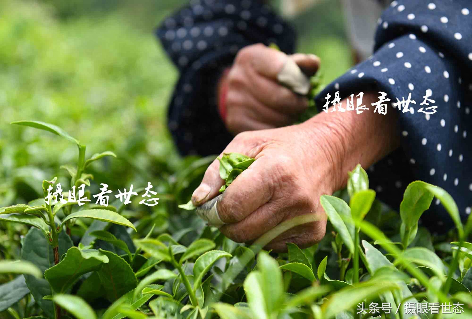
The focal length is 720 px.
Side to side, the width of the tan tape on thumb located at (294, 78) is about 2 centimetres.
In real life, the green tea leaf located at (100, 217) is about 5 centimetres long.
The image puts the plant stem located at (452, 269) at a depth of 43 centimetres.
The plant stem located at (452, 269) and the tan tape on thumb located at (294, 78) sit about 35 centimetres from each other.
